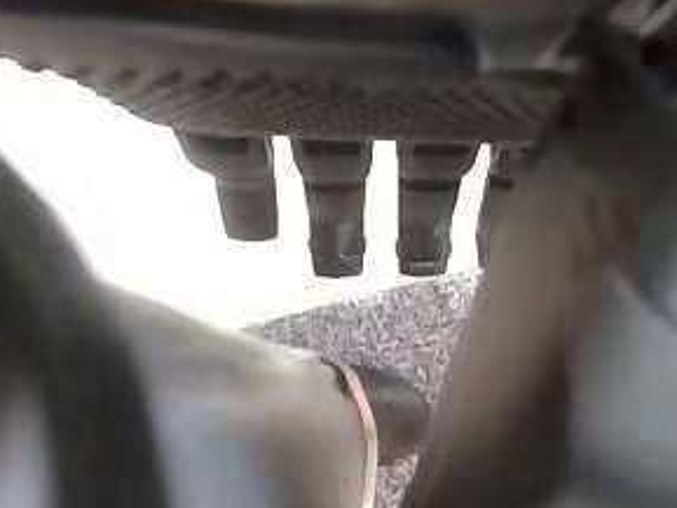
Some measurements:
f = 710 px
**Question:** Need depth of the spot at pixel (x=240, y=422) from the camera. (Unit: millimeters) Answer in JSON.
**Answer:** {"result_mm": 112}

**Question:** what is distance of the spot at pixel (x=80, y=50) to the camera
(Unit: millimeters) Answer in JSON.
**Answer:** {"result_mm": 75}

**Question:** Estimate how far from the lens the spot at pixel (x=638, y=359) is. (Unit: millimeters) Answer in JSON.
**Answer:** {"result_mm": 65}

